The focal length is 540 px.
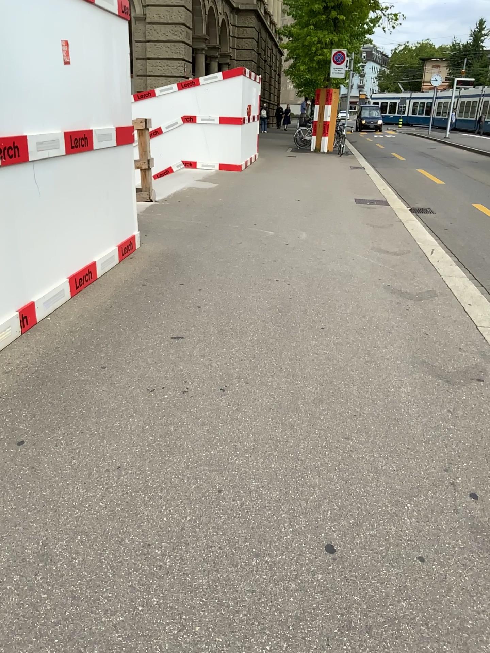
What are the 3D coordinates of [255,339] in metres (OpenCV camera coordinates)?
(0.06, 0.09, 3.38)

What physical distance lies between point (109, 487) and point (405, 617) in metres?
1.10

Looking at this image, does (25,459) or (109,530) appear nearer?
(109,530)

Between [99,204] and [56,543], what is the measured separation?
10.3 ft

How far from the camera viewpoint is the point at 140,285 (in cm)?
422

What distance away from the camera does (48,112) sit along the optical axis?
11.1ft

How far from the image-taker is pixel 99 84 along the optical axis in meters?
4.20

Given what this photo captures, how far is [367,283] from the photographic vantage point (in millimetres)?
4582

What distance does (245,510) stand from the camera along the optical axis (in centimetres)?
197

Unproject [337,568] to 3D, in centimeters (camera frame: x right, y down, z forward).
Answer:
(29, 78, 174)

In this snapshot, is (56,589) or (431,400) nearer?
(56,589)

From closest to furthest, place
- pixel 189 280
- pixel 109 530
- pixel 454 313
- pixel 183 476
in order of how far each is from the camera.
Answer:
pixel 109 530
pixel 183 476
pixel 454 313
pixel 189 280

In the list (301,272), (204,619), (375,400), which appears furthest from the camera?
(301,272)

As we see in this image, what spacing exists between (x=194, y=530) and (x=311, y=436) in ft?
2.55

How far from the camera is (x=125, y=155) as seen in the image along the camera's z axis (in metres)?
4.86

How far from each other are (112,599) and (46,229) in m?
2.53

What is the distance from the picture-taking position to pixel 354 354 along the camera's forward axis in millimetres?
3262

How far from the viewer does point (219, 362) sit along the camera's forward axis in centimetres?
305

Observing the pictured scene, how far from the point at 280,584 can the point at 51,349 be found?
6.49 feet

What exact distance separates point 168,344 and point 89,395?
0.70 m

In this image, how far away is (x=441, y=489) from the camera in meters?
2.14

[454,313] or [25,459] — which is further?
[454,313]

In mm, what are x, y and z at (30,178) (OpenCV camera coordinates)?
(-1294, -877, 3264)
